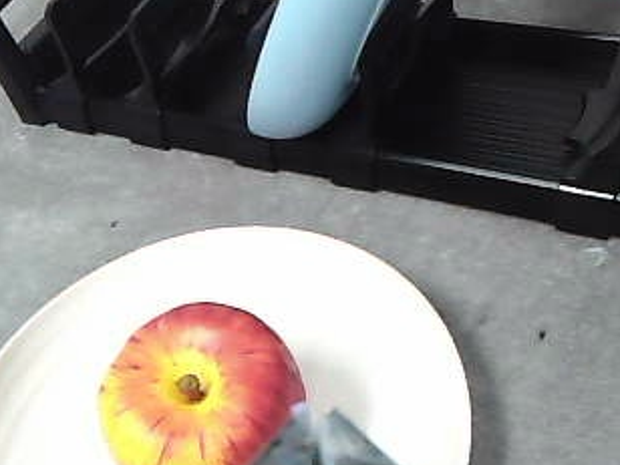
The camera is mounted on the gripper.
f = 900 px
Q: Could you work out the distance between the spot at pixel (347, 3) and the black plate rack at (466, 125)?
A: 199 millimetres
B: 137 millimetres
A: B
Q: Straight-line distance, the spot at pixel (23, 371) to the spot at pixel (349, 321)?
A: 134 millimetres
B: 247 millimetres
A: A
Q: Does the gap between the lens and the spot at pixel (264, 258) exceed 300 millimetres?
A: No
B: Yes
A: B
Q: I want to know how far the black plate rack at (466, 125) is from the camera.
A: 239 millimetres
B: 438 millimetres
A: B
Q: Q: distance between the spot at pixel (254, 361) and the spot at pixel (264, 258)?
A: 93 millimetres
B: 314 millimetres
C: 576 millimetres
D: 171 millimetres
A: A
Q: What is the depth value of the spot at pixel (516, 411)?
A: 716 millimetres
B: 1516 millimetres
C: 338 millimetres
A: C
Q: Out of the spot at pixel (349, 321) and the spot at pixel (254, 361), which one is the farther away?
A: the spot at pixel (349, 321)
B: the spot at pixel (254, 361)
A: A
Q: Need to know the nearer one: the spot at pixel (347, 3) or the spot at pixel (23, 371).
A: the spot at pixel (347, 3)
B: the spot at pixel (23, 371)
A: A
